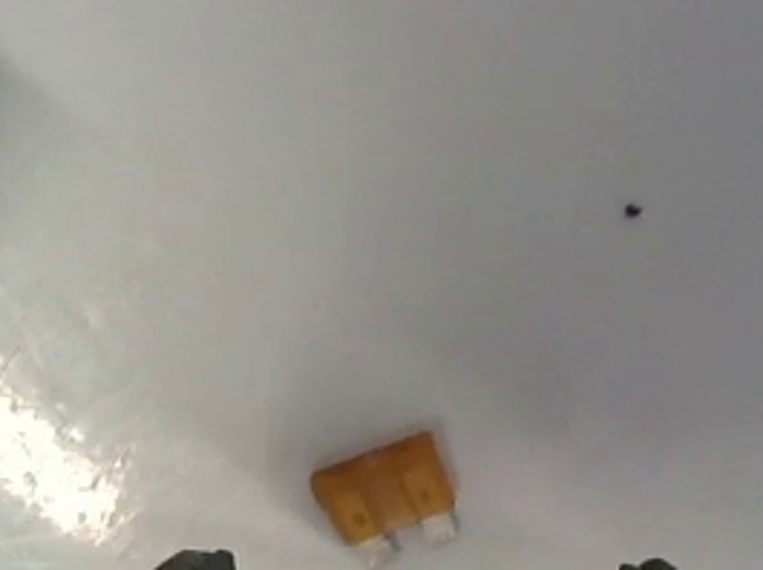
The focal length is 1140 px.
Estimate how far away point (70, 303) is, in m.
0.15
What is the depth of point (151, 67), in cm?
13.6
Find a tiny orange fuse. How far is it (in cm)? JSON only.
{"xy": [393, 487], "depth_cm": 16.5}
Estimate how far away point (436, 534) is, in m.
0.17
